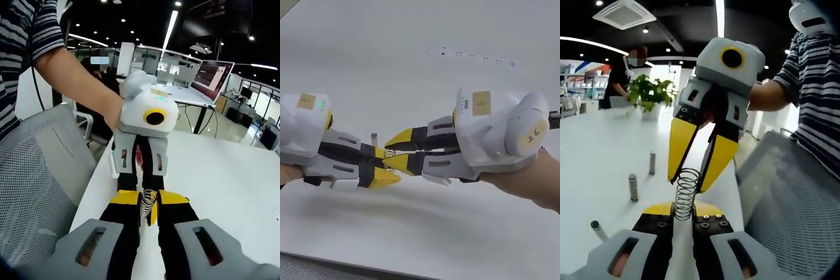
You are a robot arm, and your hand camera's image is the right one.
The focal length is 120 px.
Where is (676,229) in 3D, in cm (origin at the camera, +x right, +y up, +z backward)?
(-3.3, -13.8, -15.4)

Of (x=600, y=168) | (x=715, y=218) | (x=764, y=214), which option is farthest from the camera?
(x=600, y=168)

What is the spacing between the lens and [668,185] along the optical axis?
0.25 meters

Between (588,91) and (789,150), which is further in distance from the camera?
(588,91)

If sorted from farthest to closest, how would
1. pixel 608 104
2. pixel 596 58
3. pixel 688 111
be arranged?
1. pixel 596 58
2. pixel 608 104
3. pixel 688 111

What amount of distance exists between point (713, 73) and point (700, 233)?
0.525 ft

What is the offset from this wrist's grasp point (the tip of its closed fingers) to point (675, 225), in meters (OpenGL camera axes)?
(-0.026, -0.073, -0.047)

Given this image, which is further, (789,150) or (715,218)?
(789,150)

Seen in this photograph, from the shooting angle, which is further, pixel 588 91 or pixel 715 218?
pixel 588 91

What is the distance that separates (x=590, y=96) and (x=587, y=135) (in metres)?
3.87

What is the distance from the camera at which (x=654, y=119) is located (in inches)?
32.66

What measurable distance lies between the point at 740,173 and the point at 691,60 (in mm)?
5357

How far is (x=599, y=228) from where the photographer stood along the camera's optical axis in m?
0.07

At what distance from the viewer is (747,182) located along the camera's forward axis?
32.6cm

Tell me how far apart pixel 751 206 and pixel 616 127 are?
0.68m

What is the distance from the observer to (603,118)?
2.241 ft

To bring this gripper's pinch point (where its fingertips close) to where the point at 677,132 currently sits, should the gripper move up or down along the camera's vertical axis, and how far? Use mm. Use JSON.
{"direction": "up", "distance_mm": 69}

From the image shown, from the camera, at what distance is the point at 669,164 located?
80 mm

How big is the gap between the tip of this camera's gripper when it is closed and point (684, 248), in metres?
0.09

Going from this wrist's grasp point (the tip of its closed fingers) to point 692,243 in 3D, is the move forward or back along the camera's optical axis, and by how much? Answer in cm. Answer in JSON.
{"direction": "forward", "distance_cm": 2.1}

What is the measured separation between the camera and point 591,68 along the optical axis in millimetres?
2753

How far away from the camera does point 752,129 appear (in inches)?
188.13

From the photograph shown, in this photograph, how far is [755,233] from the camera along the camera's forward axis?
16.6cm

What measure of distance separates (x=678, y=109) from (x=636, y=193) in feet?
0.53

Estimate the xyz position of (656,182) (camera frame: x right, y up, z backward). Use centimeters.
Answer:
(-9.4, -9.4, -25.1)

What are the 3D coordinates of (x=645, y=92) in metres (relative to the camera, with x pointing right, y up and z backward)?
(-0.361, 0.324, -0.738)

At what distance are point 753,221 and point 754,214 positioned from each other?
1.7 cm
